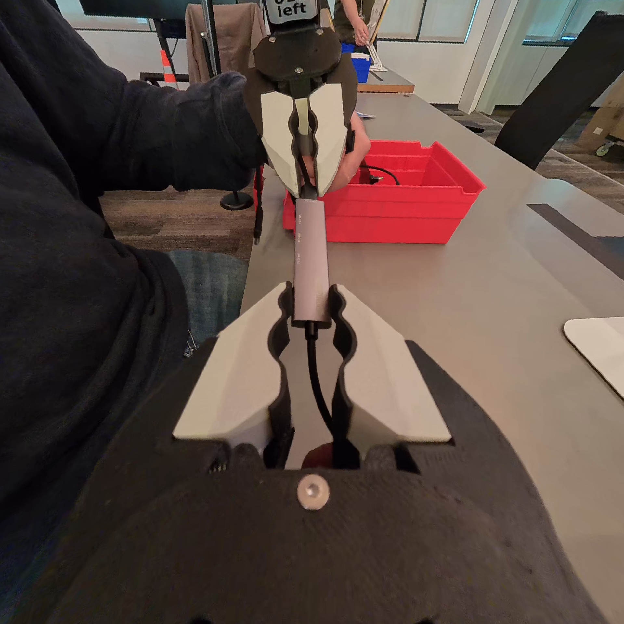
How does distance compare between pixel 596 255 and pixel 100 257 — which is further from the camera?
pixel 596 255

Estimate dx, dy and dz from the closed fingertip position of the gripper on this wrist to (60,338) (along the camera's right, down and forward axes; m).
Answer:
(-0.206, 0.036, 0.061)

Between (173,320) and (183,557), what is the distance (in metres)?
0.327

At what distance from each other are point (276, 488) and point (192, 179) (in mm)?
408

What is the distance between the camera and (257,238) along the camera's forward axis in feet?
1.344

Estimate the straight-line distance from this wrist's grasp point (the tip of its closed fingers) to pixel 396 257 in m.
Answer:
0.316

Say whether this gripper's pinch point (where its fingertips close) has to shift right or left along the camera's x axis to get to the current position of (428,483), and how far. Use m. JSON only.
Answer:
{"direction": "right", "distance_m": 0.022}

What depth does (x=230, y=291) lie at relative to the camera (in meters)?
0.416

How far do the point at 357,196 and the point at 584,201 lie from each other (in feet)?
1.936

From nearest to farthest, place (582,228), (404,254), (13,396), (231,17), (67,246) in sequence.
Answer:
(13,396) < (67,246) < (404,254) < (582,228) < (231,17)

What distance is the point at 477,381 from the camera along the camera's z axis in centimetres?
28.1

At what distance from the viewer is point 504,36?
3574 mm

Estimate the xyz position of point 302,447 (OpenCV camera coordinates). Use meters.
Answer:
(-0.009, 0.121, 0.234)

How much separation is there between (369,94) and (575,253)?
1463mm

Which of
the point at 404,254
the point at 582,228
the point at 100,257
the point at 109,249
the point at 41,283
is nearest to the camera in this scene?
the point at 41,283

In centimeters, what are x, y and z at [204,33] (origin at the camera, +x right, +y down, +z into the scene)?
(-56.3, -145.3, 136.8)

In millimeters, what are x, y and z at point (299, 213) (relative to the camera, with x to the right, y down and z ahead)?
(-9, -67, 179)

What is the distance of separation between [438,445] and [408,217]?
0.408 m

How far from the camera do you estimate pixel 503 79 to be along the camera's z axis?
12.677 feet

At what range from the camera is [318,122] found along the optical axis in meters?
0.205

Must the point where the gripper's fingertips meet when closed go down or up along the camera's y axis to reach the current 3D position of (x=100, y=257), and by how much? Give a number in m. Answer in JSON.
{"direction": "up", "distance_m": 0.040}

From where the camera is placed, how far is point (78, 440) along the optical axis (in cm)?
22.3

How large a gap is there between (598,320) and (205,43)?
2.116 metres

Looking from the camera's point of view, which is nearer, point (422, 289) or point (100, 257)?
point (100, 257)

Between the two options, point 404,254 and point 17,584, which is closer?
point 17,584

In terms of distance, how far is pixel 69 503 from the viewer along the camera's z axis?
0.212 meters

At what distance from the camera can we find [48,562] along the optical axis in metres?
0.201
